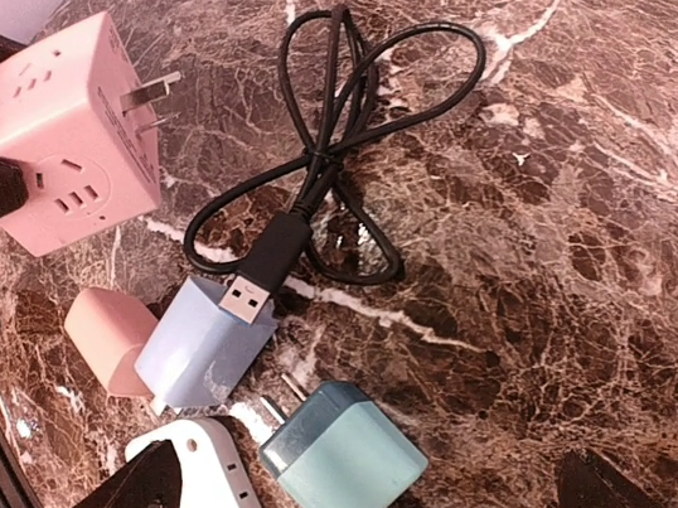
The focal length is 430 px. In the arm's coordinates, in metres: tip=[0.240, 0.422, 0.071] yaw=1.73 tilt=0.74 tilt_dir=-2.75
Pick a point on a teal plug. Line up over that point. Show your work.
Teal plug: at (339, 455)
Spot straight below the gripper: (408, 454)
Gap right in the picture ~ -0.023 m
Gap up in the picture ~ -0.001 m
Picture right, in the arm's axes = (cos(yaw), sin(yaw)) = (cos(1.73), sin(1.73)) = (-0.159, 0.987)
Picture up, in the arm's axes = (-sin(yaw), cos(yaw)) = (-0.987, -0.159)
Move = gap right * picture right + gap up * picture up = -0.023 * (-0.159, 0.987) + (-0.001) * (-0.987, -0.159) = (0.005, -0.023) m
New position = tip + move = (0.240, 0.422) + (0.005, -0.023) = (0.245, 0.399) m
Distance to move = sqrt(0.005**2 + (-0.023)**2) = 0.024 m
Lined up already (within 0.02 m)? 0.024 >= 0.02, so no
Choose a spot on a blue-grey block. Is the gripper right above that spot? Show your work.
Blue-grey block: at (199, 351)
Spot straight below the gripper: (408, 454)
Gap right in the picture ~ -0.067 m
Gap up in the picture ~ 0.031 m
Picture right, in the arm's axes = (cos(yaw), sin(yaw)) = (cos(1.73), sin(1.73)) = (-0.159, 0.987)
Picture up, in the arm's axes = (-sin(yaw), cos(yaw)) = (-0.987, -0.159)
Move = gap right * picture right + gap up * picture up = -0.067 * (-0.159, 0.987) + 0.031 * (-0.987, -0.159) = (-0.020, -0.071) m
New position = tip + move = (0.240, 0.422) + (-0.020, -0.071) = (0.220, 0.351) m
Distance to move = sqrt((-0.020)**2 + (-0.071)**2) = 0.074 m
Lined up (within 0.02 m)? 0.074 >= 0.02, so no
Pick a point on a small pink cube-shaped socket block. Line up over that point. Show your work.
Small pink cube-shaped socket block: at (110, 325)
Spot straight below the gripper: (408, 454)
Gap right in the picture ~ -0.115 m
Gap up in the picture ~ 0.039 m
Picture right, in the arm's axes = (cos(yaw), sin(yaw)) = (cos(1.73), sin(1.73)) = (-0.159, 0.987)
Picture up, in the arm's axes = (-sin(yaw), cos(yaw)) = (-0.987, -0.159)
Move = gap right * picture right + gap up * picture up = -0.115 * (-0.159, 0.987) + 0.039 * (-0.987, -0.159) = (-0.020, -0.120) m
New position = tip + move = (0.240, 0.422) + (-0.020, -0.120) = (0.220, 0.302) m
Distance to move = sqrt((-0.020)**2 + (-0.120)**2) = 0.122 m
Lined up already (within 0.02 m)? 0.122 >= 0.02, so no
